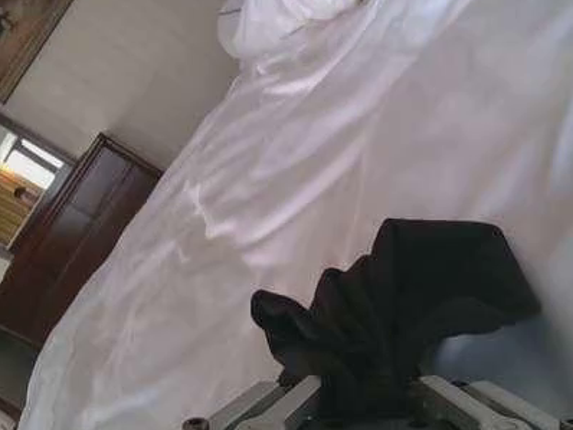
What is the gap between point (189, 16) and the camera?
3.44 meters

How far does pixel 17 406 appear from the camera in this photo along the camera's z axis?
9.275 ft

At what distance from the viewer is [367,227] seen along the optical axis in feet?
1.12

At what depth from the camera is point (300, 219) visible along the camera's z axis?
496mm

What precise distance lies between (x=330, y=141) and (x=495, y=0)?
21.6 centimetres

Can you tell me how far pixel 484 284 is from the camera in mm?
209

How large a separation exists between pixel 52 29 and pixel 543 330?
354.6cm

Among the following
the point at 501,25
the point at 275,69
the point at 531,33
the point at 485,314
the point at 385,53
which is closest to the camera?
the point at 485,314

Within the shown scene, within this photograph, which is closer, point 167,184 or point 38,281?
point 167,184

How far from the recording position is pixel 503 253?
0.703ft

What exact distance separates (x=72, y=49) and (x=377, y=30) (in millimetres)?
3154

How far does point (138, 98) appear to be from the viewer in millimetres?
3450

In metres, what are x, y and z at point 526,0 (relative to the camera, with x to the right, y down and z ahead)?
(0.137, -0.123, 0.317)

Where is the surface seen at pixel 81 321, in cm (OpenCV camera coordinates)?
(-42.1, 22.2, 119.4)

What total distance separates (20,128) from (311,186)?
3.19 m

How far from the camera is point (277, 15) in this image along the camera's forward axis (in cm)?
101.9

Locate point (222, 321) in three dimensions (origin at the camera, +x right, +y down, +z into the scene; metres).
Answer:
(-0.059, 0.100, 0.530)

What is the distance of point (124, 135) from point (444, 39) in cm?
326.1

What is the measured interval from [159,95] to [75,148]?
57.3cm

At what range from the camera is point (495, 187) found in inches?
10.00

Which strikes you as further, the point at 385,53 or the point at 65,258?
the point at 65,258

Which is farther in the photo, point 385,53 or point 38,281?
point 38,281

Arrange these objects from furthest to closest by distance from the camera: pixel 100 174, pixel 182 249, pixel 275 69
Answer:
pixel 100 174 → pixel 275 69 → pixel 182 249
